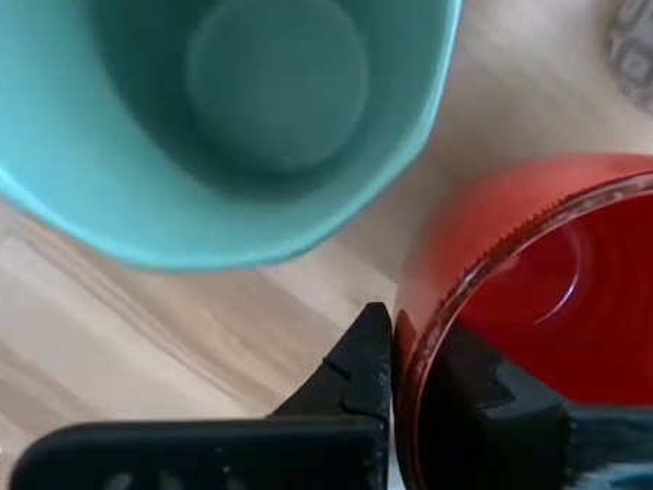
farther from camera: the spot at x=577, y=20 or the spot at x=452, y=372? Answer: spot at x=577, y=20
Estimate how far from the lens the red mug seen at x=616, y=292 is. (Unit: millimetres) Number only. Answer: 146
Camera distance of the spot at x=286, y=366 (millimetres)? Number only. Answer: 238
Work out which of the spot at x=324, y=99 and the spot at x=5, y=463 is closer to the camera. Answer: spot at x=324, y=99
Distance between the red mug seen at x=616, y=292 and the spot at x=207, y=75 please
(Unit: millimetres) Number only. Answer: 159
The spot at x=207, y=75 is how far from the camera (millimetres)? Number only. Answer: 171
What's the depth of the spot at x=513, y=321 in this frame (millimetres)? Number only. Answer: 164
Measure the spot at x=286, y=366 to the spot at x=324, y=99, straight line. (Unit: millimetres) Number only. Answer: 134
